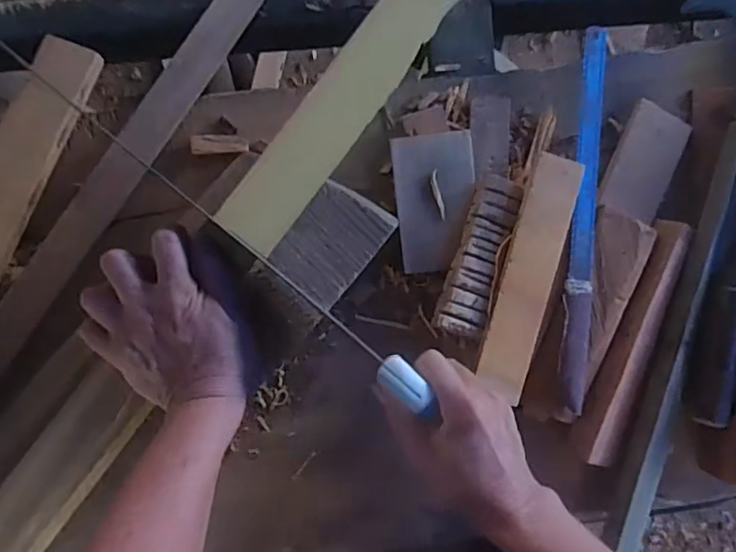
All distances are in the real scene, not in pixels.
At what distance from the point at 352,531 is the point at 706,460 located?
322 mm

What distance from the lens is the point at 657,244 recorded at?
0.473 meters

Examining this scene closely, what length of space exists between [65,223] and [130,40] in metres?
0.171

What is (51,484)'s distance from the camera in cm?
41.9

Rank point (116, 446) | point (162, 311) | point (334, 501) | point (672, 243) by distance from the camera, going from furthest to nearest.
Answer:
point (334, 501) → point (672, 243) → point (116, 446) → point (162, 311)

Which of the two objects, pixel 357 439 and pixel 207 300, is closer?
pixel 207 300

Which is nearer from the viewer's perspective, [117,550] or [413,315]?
[117,550]

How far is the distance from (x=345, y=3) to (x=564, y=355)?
14.41 inches

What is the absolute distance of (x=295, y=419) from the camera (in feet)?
1.689

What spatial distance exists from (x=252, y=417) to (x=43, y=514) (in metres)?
0.162

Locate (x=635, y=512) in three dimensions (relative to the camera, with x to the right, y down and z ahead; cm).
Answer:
(22.2, 19.7, 46.7)

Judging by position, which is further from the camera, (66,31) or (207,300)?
(66,31)

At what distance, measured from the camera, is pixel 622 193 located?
1.598 ft

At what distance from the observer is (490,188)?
0.472m

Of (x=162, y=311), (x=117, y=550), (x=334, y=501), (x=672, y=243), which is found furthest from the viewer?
(x=334, y=501)

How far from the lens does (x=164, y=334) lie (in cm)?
38.3

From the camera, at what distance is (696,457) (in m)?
0.508

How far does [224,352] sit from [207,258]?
0.215 ft

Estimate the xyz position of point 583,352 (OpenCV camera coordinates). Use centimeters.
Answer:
(17.9, 6.3, 46.8)

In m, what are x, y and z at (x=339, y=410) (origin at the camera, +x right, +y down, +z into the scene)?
(-0.024, 0.118, 0.512)

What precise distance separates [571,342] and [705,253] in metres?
0.138

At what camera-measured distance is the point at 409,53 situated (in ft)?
1.382

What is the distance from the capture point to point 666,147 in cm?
48.8
